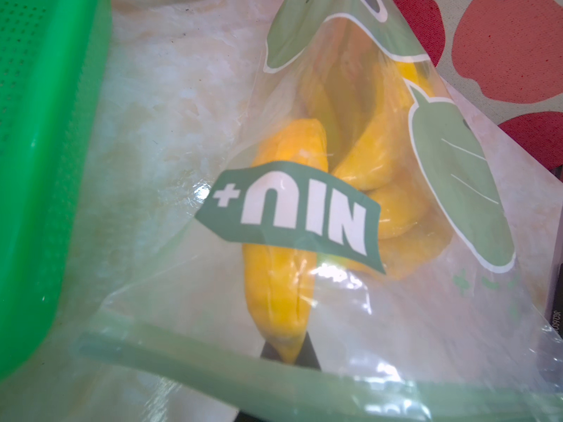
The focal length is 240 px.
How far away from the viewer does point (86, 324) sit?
0.147 meters

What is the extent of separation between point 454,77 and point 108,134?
53.5cm

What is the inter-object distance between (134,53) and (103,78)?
4.2 cm

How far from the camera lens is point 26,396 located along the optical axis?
0.427ft

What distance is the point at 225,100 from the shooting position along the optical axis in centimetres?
24.2

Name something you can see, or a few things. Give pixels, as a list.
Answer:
- green zip strip (211, 361)

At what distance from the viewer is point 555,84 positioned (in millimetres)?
334

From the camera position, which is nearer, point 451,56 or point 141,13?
point 141,13

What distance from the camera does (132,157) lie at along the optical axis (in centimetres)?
19.5

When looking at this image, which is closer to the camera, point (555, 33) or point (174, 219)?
point (174, 219)

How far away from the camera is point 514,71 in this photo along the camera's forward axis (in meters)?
0.357

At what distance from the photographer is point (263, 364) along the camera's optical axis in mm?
74

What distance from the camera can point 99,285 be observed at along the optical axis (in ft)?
0.514

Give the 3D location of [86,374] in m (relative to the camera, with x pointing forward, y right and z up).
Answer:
(0.139, -0.110, -0.087)

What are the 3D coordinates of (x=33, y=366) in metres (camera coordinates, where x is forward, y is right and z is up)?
(0.135, -0.135, -0.079)

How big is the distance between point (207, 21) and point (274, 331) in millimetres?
332

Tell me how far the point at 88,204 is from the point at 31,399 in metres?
0.106

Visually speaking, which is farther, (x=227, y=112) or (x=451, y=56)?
(x=451, y=56)
